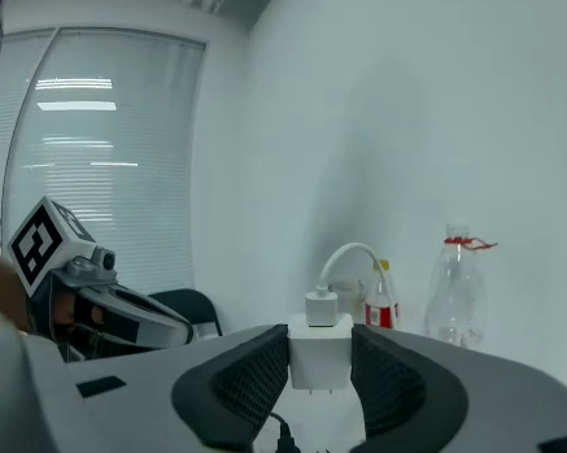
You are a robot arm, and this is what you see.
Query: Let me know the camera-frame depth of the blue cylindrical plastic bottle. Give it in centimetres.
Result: This photo doesn't show any blue cylindrical plastic bottle.
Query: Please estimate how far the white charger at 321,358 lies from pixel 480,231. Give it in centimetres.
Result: Straight-line distance, the white charger at 321,358 to pixel 480,231: 30.1 cm.
